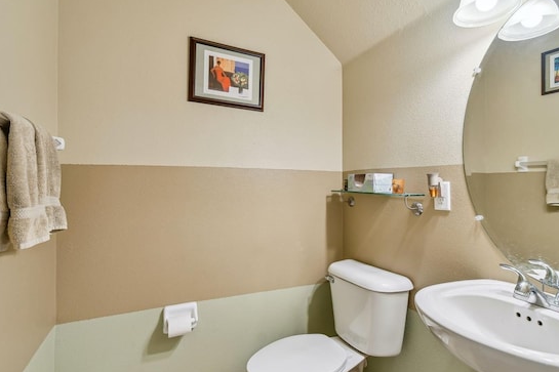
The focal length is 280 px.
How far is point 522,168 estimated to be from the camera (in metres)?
1.03

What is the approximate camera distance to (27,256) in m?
1.02

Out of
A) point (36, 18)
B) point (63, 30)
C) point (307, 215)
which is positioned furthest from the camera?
point (307, 215)

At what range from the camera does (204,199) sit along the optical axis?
62.3 inches

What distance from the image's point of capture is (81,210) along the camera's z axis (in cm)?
137

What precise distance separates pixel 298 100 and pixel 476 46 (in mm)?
964

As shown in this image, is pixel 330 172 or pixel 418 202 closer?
pixel 418 202

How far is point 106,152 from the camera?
55.6 inches

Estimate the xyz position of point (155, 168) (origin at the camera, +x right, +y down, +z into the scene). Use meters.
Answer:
(-0.63, -0.09, 1.49)

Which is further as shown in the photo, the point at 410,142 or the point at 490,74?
the point at 410,142

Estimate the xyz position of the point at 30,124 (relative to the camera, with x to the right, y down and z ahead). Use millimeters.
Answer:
(-713, -176, 852)

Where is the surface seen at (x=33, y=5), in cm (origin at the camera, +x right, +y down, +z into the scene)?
(-89, -65, 108)

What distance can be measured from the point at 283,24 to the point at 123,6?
0.88m

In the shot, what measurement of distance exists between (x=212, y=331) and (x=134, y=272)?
532 mm

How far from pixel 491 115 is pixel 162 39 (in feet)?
5.25

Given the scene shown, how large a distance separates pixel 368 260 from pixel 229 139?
1.10 meters

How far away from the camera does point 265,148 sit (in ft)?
5.66

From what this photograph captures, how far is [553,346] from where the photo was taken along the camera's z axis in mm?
832

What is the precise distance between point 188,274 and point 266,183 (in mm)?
662

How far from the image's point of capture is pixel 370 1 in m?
1.48

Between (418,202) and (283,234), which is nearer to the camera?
(418,202)

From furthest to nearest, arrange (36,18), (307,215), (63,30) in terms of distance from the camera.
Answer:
1. (307,215)
2. (63,30)
3. (36,18)

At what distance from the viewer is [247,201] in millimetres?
1678
